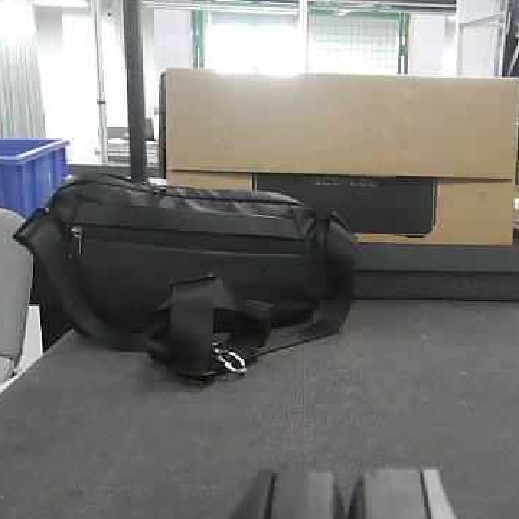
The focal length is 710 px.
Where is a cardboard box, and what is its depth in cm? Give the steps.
Pixel: (402, 154)
Opposite edges: (165, 152), (517, 162)
Size in pixels = √((517 − 165)² + (162 − 152)²) = 352 px
Physical size ≈ 45.2 cm
Depth = focal length × physical size ÷ size in pixels = 710 × 45.2 ÷ 352 = 91.2 cm
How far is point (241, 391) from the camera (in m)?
0.61
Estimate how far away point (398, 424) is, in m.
0.55
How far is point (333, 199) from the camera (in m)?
0.90
